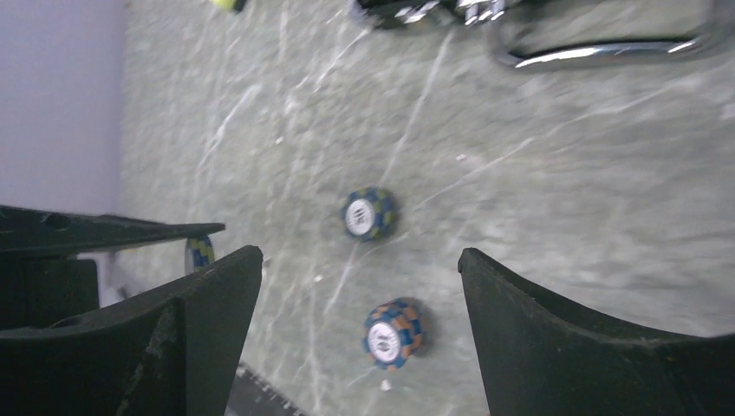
**Question:** How much distance lies between the spot at pixel column 226, row 305 and the spot at pixel column 198, row 103, point to point?
Options: 24.6cm | 83.2cm | 153.0cm | 45.2cm
**Answer:** 45.2cm

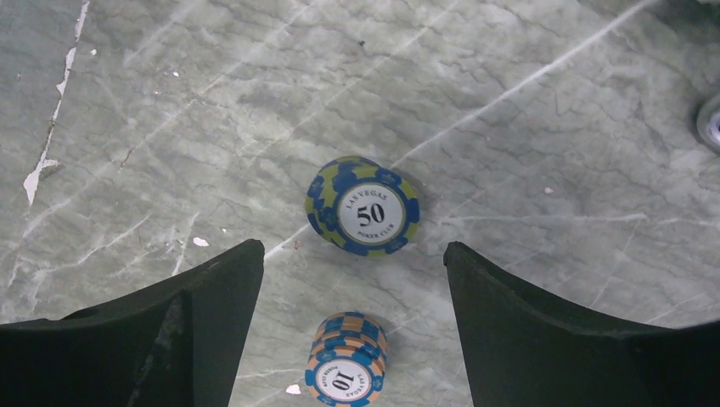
**Question:** How much distance lies between the spot at pixel column 192, row 228 and the spot at pixel column 544, row 178, point to point?
Options: 17.2cm | 8.2cm | 3.9cm | 1.8cm
**Answer:** 17.2cm

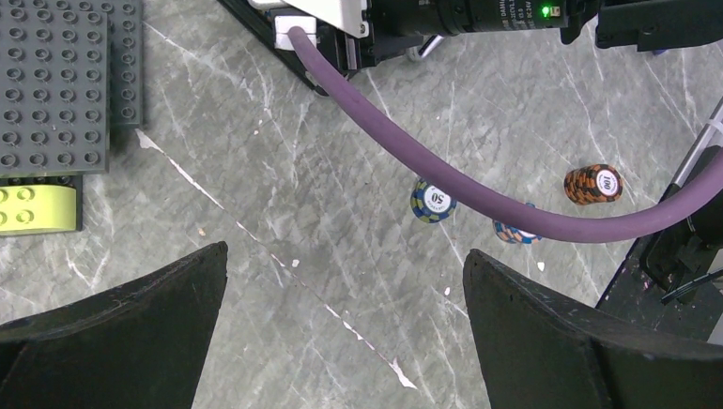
**Question:** How much distance lies between the spot at pixel column 333, row 256 and the spot at pixel column 341, row 241, point to point (cm)?
**Answer:** 1.5cm

